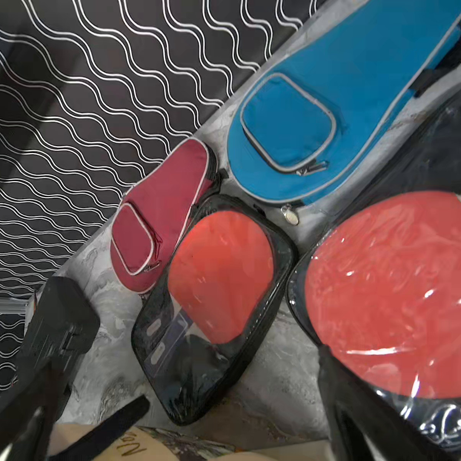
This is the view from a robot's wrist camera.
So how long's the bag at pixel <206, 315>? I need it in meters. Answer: Looks like 0.293 meters.
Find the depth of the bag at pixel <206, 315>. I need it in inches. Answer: 14.1 inches, roughly.
